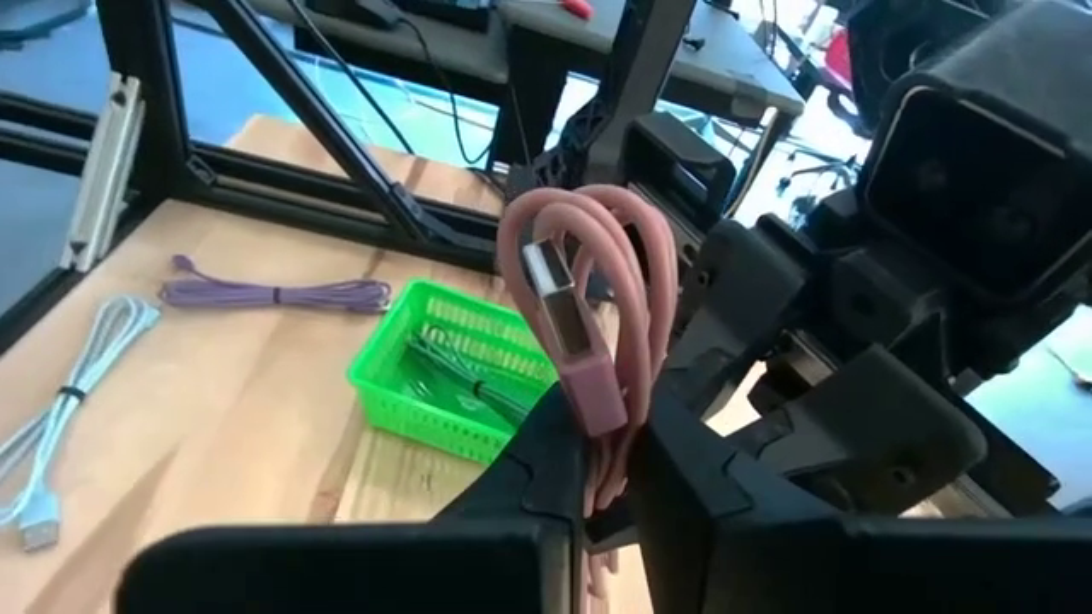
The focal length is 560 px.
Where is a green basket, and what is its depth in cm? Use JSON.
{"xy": [422, 406], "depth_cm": 35.1}
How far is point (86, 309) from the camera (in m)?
0.39
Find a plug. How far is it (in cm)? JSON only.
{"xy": [40, 519], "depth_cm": 28.7}
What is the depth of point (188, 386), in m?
0.37
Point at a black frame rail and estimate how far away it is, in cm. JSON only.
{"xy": [198, 173], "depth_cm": 48.7}
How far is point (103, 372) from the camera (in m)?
0.36
